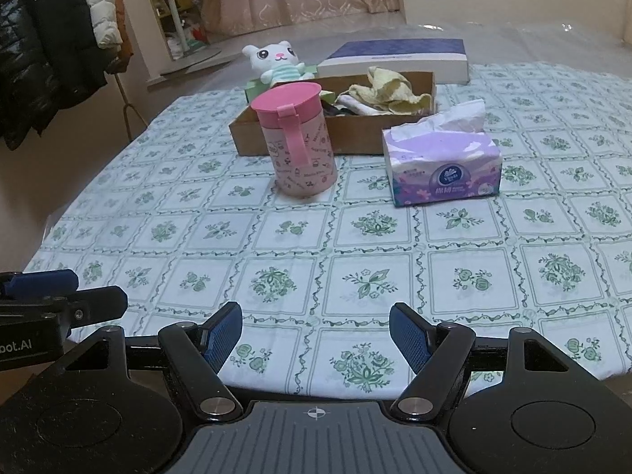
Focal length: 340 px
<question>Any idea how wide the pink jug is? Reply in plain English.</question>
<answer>The real-world width of the pink jug is close to 8.1 centimeters.</answer>
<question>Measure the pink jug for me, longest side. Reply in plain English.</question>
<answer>The overall length of the pink jug works out to 15.9 centimeters.</answer>
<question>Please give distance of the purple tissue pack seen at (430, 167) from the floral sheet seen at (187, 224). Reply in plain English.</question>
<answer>distance from the purple tissue pack seen at (430, 167) to the floral sheet seen at (187, 224) is roughly 33.8 centimeters</answer>
